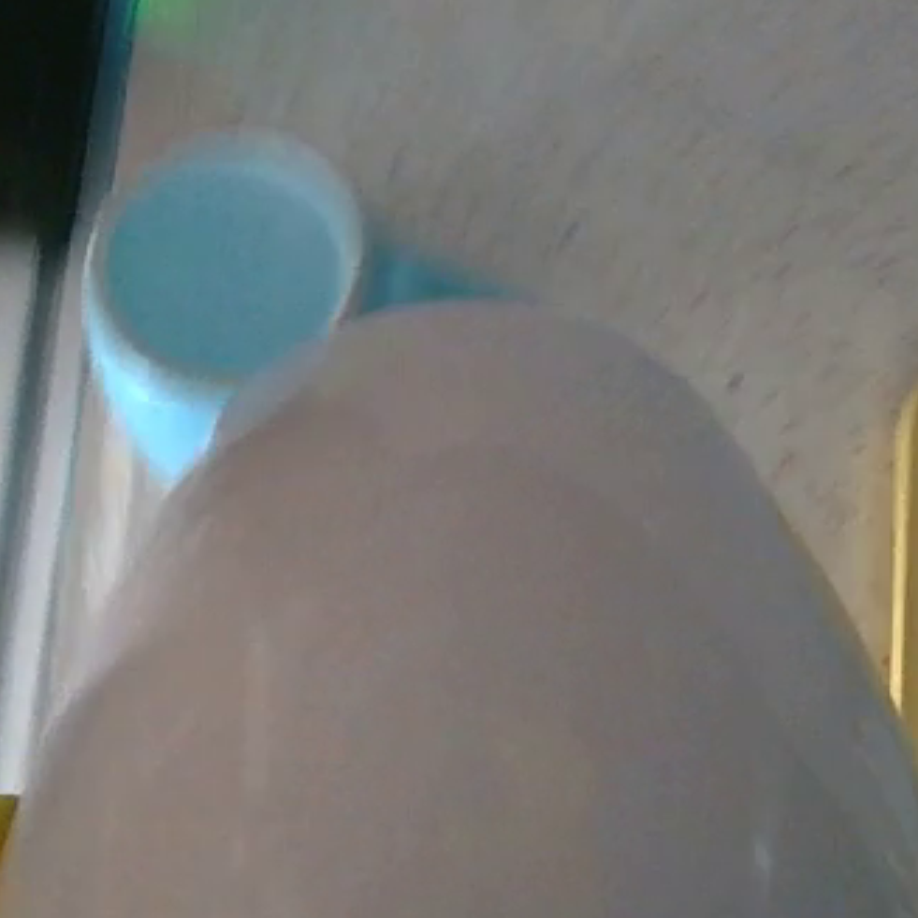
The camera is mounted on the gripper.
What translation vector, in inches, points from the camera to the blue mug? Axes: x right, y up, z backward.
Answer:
(-1.9, 1.5, -8.8)
